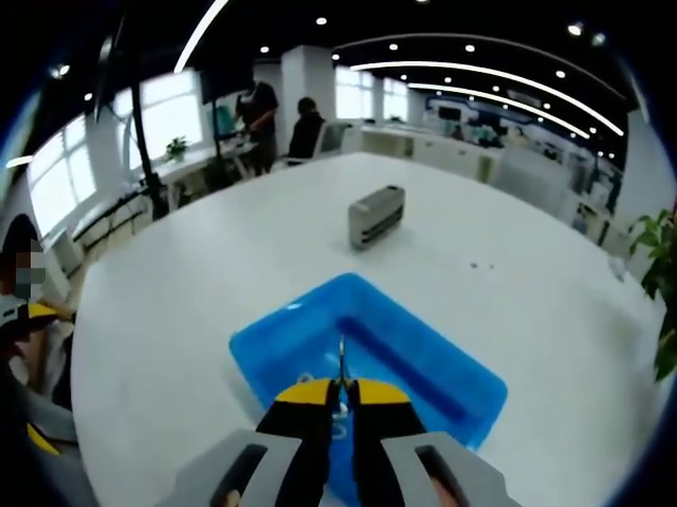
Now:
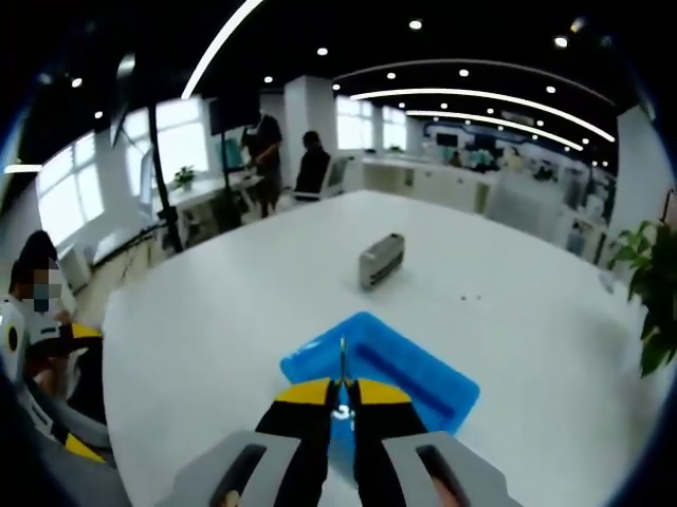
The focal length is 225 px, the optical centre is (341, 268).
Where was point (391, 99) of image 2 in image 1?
[393, 71]
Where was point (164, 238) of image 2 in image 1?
[153, 210]
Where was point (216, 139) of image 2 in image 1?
[207, 108]
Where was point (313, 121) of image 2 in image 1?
[311, 90]
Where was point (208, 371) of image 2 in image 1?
[169, 345]
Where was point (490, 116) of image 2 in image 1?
[495, 94]
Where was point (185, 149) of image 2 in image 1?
[177, 120]
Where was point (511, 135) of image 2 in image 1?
[516, 115]
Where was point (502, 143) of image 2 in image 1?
[507, 122]
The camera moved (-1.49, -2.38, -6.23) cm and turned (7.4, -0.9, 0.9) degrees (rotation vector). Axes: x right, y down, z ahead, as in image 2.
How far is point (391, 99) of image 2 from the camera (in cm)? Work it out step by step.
Match in image 1: (393, 71)
Lens distortion: too large to triangulate
Depth ≈ 457.5 cm
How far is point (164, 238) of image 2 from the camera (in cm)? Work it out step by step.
Match in image 1: (153, 210)
Lens distortion: too large to triangulate
Depth ≈ 152.3 cm
